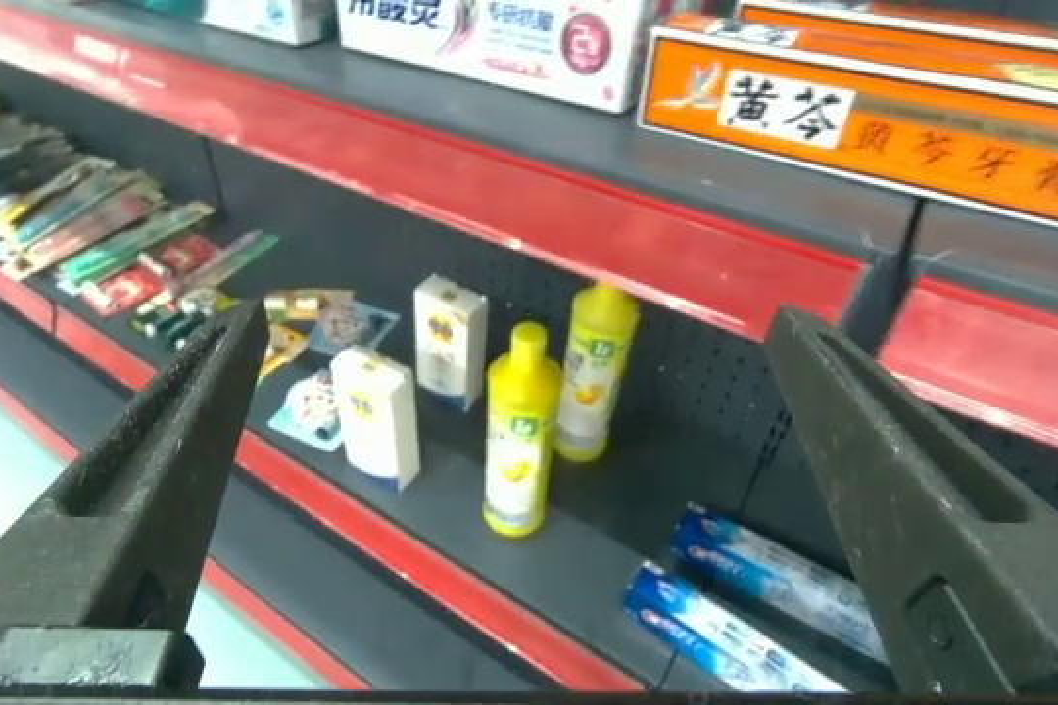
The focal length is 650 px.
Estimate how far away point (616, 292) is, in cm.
56.0
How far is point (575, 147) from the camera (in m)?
0.298
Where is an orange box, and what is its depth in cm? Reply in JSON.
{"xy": [978, 138], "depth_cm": 24.6}
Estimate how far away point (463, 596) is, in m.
0.597
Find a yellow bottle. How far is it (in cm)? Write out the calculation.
Position in the image: (526, 375)
Edge pixels: (489, 428), (551, 430)
Apparent size = sqrt((551 - 489)^2 + (430 - 428)^2) = 62 px
Physical size ≈ 5.0 cm
Distance = focal length * physical size / apparent size = 650 * 5.0 / 62 = 52.4 cm
